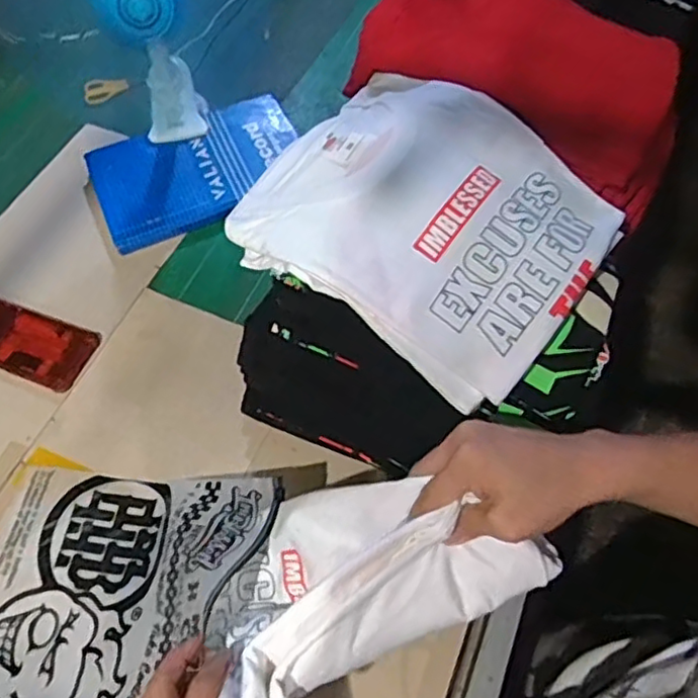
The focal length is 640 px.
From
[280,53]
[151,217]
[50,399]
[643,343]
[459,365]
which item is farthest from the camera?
[643,343]

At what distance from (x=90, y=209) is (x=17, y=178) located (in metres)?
0.165

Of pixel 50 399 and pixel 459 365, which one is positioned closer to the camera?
pixel 459 365

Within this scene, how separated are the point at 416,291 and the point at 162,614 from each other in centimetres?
35.1

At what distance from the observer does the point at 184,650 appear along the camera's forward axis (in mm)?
466

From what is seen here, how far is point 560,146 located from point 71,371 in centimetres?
56.8

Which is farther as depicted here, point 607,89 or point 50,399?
point 50,399

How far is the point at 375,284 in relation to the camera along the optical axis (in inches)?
19.14

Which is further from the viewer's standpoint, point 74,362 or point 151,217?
point 151,217

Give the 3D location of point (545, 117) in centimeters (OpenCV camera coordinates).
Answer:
(17.4, -20.6, 57.5)

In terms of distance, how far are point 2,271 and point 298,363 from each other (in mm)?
465

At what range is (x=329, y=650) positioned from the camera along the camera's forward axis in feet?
1.457

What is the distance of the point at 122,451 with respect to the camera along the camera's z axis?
68.3 cm

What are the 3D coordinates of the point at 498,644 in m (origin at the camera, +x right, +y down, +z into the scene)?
(0.137, 0.272, 0.611)

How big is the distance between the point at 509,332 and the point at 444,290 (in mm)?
58

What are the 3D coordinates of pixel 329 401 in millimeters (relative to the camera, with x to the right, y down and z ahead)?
(-19, 47, 598)

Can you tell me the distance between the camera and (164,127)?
87.7cm

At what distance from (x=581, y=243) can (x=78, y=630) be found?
0.559 meters

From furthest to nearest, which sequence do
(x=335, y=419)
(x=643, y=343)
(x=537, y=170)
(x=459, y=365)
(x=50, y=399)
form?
(x=643, y=343), (x=50, y=399), (x=335, y=419), (x=537, y=170), (x=459, y=365)

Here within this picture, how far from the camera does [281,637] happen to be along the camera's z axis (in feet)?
1.435

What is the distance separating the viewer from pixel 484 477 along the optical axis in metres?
0.419

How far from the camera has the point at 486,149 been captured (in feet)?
1.778

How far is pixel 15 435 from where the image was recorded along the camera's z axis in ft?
2.271
